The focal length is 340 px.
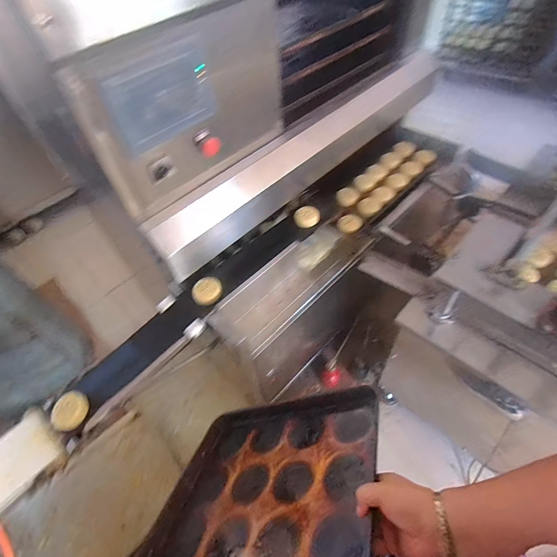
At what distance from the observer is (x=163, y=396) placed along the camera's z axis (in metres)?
1.448

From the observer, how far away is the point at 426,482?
1218mm

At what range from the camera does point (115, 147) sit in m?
0.655

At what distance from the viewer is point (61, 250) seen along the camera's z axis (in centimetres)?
195.7

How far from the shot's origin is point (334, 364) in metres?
1.454

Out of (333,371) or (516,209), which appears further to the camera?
(333,371)

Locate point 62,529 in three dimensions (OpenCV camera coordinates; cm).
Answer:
(-75.7, 87.7, 117.7)

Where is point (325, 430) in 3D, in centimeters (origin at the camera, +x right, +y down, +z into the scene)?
(8.5, 27.3, 60.6)

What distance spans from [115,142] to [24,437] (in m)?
0.677

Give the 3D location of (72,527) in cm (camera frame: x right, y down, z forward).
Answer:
(-72.1, 87.4, 118.1)

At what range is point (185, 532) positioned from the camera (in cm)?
59.7

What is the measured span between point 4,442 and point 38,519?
0.736 meters

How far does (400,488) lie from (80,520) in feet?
4.272

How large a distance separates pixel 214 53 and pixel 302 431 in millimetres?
829

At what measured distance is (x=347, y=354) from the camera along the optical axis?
57.48 inches

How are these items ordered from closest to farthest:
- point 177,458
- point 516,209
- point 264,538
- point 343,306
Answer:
point 264,538 < point 516,209 < point 177,458 < point 343,306

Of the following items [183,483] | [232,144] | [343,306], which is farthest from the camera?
[343,306]

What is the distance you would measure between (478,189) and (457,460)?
39.88 inches

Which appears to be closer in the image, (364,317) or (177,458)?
(177,458)

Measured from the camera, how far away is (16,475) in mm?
721

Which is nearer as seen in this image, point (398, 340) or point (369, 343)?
point (398, 340)

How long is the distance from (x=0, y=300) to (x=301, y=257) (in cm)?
96.2

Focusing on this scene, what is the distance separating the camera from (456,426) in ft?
3.867
